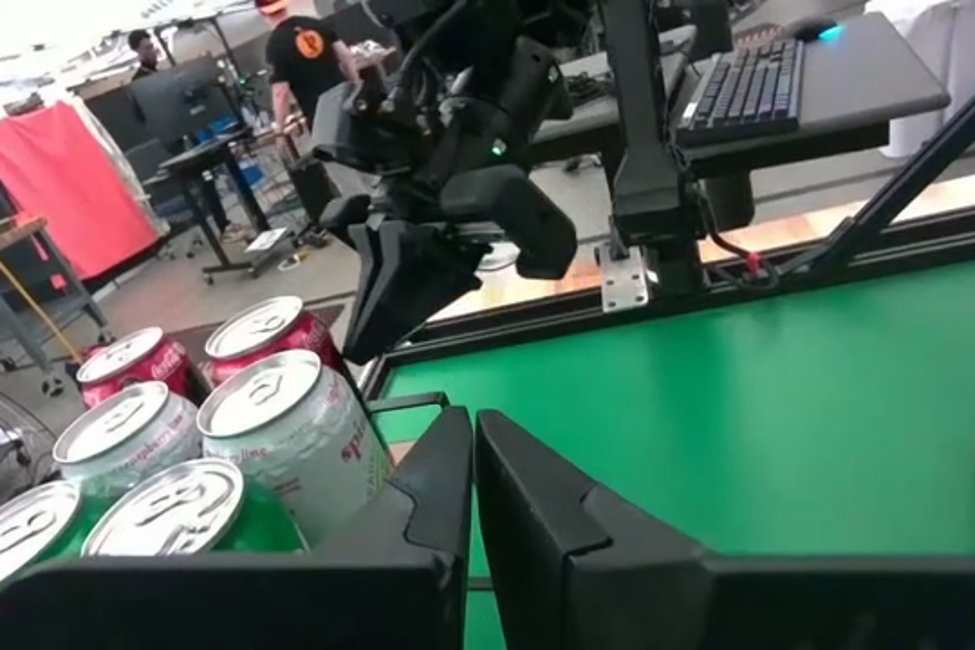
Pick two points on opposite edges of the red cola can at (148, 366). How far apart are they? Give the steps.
Actual size: about 6.1 cm
Edges: (80, 368), (191, 365)
Apparent size = sqrt((191 - 80)^2 + (368 - 365)^2) = 111 px
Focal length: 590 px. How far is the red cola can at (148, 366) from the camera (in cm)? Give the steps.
Depth = focal length * actual size / apparent size = 590 * 6.1 / 111 = 32.4 cm
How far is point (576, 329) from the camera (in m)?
0.681
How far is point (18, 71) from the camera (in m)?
4.635
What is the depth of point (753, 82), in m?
0.936
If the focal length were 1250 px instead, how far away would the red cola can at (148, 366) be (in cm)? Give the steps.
Depth = focal length * actual size / apparent size = 1250 * 6.1 / 111 = 68.7 cm
